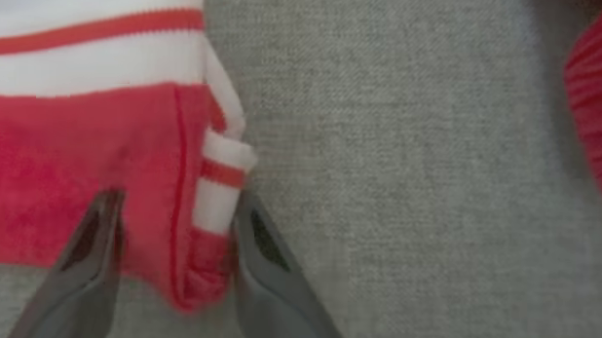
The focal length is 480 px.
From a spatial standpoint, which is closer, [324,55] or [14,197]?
[14,197]

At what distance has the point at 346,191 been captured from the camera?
10.5 centimetres

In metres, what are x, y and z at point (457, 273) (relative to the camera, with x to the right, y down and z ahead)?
(0.030, 0.021, 0.105)

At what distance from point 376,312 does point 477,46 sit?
2.48 inches

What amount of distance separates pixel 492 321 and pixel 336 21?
7.1cm

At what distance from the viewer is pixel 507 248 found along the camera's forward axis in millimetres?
108

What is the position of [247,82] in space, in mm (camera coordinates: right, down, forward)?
(-12, -19, 106)

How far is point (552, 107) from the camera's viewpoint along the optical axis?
0.116m

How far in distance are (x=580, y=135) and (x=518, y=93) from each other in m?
0.015

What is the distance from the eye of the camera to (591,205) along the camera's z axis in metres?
0.112

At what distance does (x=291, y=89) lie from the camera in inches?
4.25

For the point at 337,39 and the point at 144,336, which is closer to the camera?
the point at 144,336

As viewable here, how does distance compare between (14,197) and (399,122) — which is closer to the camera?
(14,197)

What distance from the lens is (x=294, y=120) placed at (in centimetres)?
10.6

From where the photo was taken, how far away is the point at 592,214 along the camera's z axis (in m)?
0.112

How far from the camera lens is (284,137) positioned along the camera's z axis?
0.345 ft

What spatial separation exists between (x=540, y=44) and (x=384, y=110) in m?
0.039

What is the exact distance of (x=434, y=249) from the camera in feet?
0.346

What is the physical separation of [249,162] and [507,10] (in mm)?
73

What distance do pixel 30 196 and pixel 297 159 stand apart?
56 millimetres

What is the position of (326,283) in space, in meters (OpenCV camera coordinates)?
(0.005, 0.023, 0.101)
